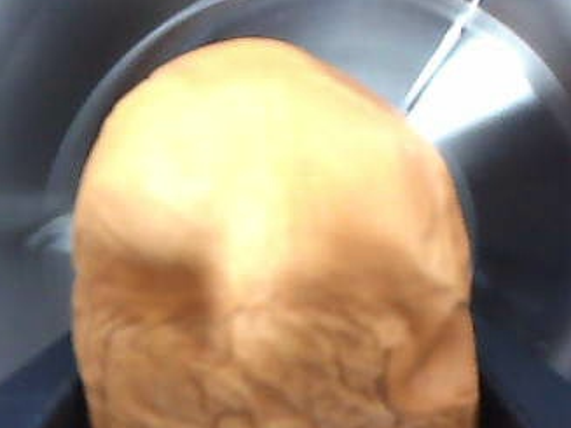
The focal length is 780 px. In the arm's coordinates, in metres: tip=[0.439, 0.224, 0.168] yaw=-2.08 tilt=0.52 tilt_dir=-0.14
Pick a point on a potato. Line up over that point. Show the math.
Potato: at (275, 327)
Where the gripper would land: (285, 321)
Offset right in the image ≈ 0.007 m
Offset up in the image ≈ 0.005 m
Image right, in the arm's axes = (cos(yaw), sin(yaw)) = (cos(-2.08), sin(-2.08)) = (-0.487, -0.873)
Image up, in the arm's axes = (-sin(yaw), cos(yaw)) = (0.873, -0.487)
Move = offset right * image right + offset up * image up = 0.007 * (-0.487, -0.873) + 0.005 * (0.873, -0.487) = (0.001, -0.009) m
Goal = tip + move = (0.439, 0.224) + (0.001, -0.009) = (0.440, 0.215) m
Distance to move = sqrt(0.001^2 + (-0.009)^2) = 0.009 m
Lined up to begin with (within 0.02 m)? 0.009 < 0.02, so yes
